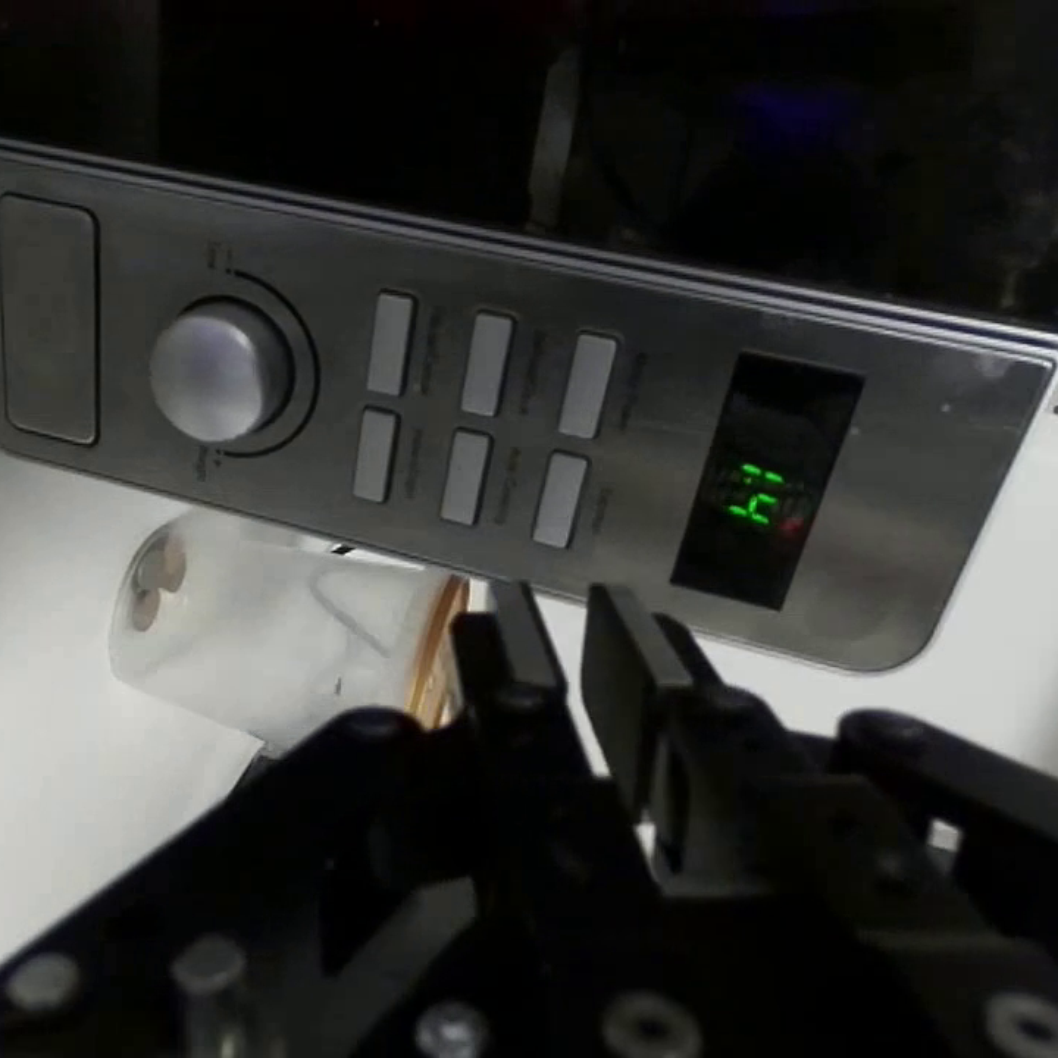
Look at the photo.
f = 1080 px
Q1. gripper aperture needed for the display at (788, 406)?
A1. Something like 24 millimeters.

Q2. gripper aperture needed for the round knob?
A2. Something like 33 millimeters.

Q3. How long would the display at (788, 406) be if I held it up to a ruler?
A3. Best guess, 52 millimeters.

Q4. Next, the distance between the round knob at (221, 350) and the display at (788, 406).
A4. 119 millimeters

